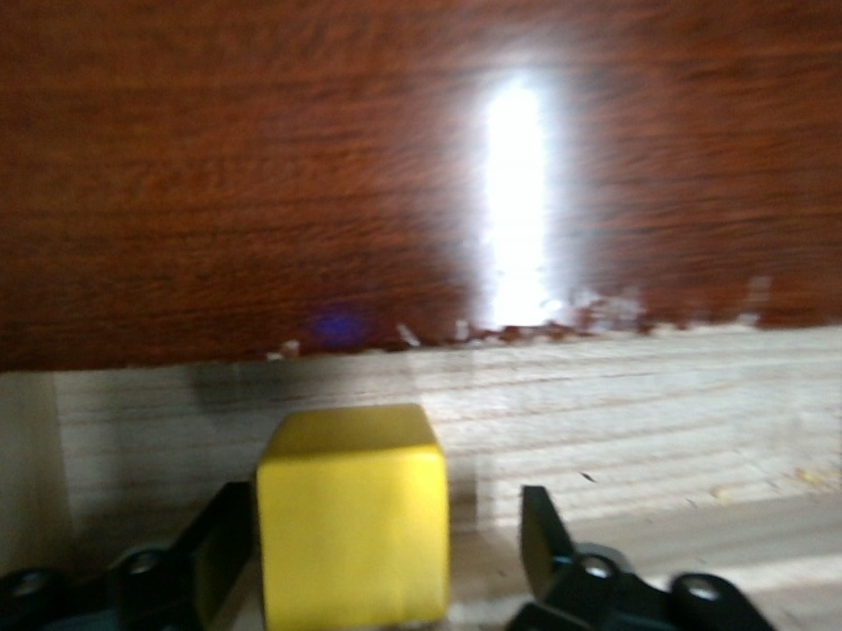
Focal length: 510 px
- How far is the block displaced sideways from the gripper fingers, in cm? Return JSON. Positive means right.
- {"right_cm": -0.8}
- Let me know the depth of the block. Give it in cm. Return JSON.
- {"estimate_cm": 12.8}
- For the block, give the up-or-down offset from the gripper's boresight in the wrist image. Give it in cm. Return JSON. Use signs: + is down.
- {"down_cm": -2.3}
